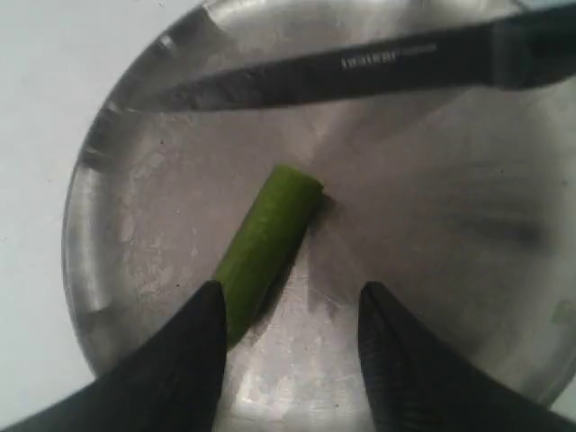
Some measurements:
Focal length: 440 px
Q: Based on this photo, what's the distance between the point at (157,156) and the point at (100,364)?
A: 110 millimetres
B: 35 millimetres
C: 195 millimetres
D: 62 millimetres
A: A
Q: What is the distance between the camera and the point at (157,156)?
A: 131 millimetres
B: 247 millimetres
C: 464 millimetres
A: B
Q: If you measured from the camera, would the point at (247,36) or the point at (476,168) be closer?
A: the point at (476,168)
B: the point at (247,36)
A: A
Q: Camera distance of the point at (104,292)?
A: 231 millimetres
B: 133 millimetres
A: A
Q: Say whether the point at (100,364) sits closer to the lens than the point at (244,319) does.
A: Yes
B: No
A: B
